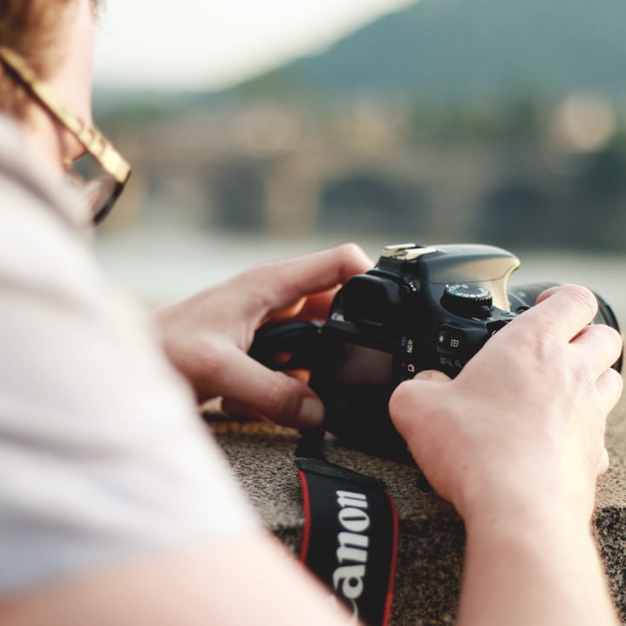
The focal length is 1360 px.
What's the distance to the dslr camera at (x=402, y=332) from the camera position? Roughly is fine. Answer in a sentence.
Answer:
The distance between the camera and the dslr camera at (x=402, y=332) comes out to 29 in.
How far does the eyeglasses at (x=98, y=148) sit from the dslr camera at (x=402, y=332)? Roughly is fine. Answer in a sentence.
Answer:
The dslr camera at (x=402, y=332) and the eyeglasses at (x=98, y=148) sit about 8 in from each other.
